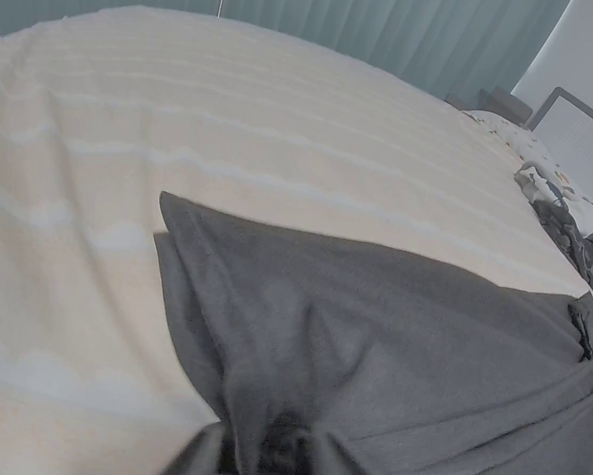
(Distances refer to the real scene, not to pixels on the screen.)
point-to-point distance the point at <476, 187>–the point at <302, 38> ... 1255 millimetres
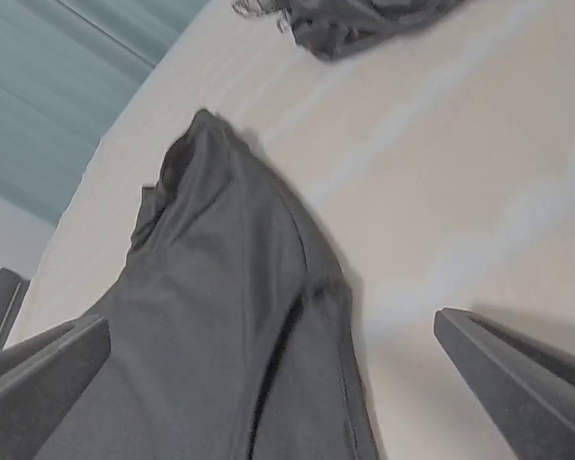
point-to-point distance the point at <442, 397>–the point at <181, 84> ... 649 millimetres
